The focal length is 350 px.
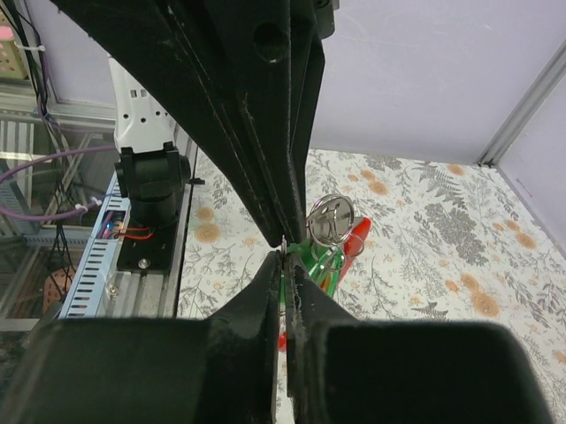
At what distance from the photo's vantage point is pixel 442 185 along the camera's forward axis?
74.5cm

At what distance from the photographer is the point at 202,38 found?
83mm

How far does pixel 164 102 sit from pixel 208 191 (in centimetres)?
51.3

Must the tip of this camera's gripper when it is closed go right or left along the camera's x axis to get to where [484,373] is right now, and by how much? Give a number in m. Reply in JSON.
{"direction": "right", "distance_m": 0.019}

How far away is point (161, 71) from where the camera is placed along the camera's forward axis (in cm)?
8.7

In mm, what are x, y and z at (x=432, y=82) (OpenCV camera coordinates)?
(313, -284, 732)

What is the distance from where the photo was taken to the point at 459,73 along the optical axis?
2.368 ft

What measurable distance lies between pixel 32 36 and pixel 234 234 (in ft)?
1.625

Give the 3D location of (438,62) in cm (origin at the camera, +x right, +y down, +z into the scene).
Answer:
(31.0, -31.4, 70.0)

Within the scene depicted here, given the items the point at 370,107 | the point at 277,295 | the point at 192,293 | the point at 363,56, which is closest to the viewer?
the point at 277,295

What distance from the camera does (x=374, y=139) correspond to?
2.705 ft

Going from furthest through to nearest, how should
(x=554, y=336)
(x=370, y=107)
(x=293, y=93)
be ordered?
(x=370, y=107), (x=554, y=336), (x=293, y=93)

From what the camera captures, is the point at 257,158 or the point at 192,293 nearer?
the point at 257,158

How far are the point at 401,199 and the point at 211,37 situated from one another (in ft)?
2.136

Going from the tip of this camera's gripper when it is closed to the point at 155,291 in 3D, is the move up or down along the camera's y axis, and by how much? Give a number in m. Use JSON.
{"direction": "down", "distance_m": 0.081}

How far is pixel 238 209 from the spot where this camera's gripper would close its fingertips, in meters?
0.439

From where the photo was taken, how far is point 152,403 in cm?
3.0

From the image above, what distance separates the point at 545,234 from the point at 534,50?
1.235 ft

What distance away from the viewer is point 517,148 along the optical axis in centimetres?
82.3

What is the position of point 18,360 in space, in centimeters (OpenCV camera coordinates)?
(-28.8, 15.6, 36.8)

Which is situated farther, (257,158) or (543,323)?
(543,323)

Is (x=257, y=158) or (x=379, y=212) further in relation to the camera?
(x=379, y=212)

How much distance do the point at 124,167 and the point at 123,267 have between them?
0.462ft

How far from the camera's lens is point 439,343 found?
33mm

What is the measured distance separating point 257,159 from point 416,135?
0.805 m

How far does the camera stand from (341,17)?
622 mm

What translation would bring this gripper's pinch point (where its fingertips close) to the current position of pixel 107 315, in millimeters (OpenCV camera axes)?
(-217, 103, 269)
